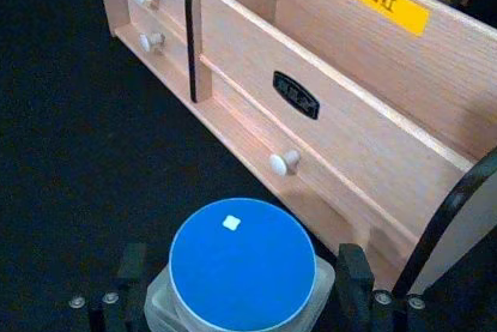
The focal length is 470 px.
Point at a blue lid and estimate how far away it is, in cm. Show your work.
Pixel: (241, 267)
Endpoints: (169, 266), (314, 266)
Size in pixels = 314 - 169 = 145 px
Physical size: about 5.1 cm
Depth = focal length * physical size / size in pixels = 470 * 5.1 / 145 = 16.5 cm
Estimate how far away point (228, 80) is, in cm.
26.4
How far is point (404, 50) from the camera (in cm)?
22.6
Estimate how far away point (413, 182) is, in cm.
17.7
